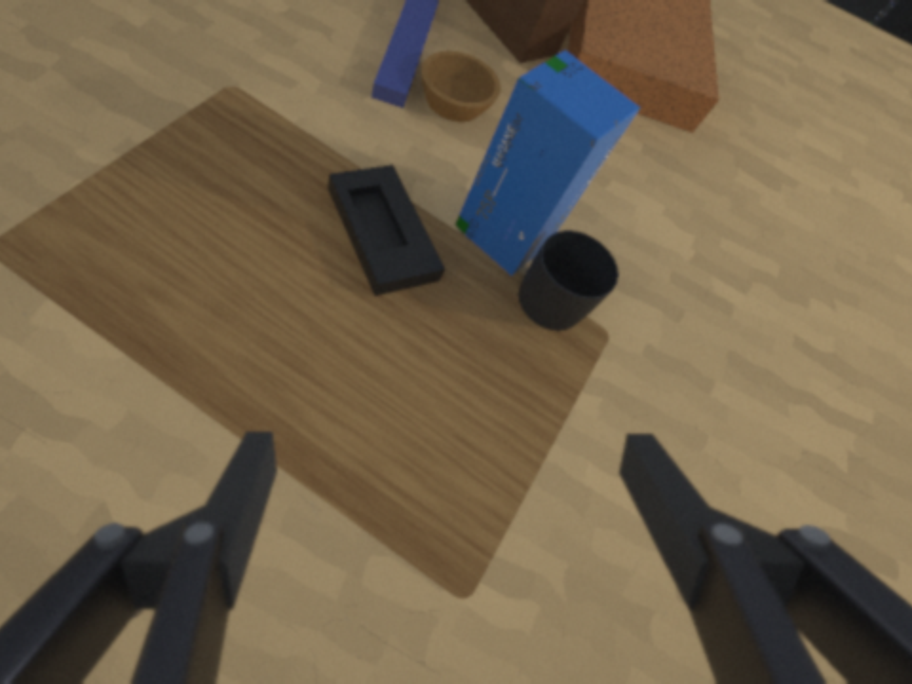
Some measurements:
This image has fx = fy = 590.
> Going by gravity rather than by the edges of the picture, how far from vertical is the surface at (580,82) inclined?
Approx. 90°.
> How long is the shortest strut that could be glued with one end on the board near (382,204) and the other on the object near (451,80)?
Approx. 8 centimetres.
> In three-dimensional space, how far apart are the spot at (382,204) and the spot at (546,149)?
Approx. 12 centimetres.
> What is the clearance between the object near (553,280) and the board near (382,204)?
Approx. 5 centimetres.
